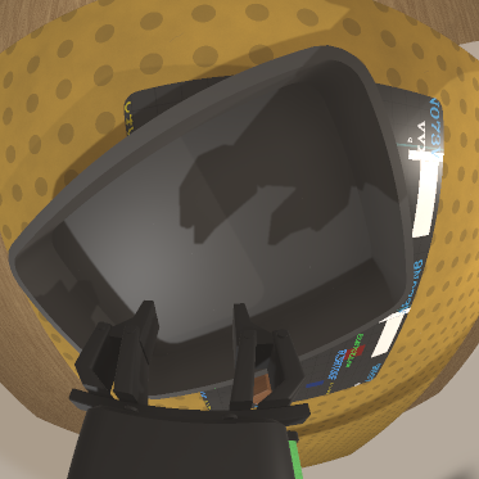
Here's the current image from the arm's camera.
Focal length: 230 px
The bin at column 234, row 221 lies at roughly 15.0 cm from the camera.
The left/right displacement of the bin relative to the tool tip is 2.4 cm right.
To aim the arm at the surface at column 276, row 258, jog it 5.5 cm right and 0.6 cm up.
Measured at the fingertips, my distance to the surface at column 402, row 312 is 23.7 cm.
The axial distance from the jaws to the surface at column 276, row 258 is 4.9 cm.
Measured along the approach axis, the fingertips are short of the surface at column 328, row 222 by 5.0 cm.
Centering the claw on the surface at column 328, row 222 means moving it 9.1 cm right and 3.4 cm up.
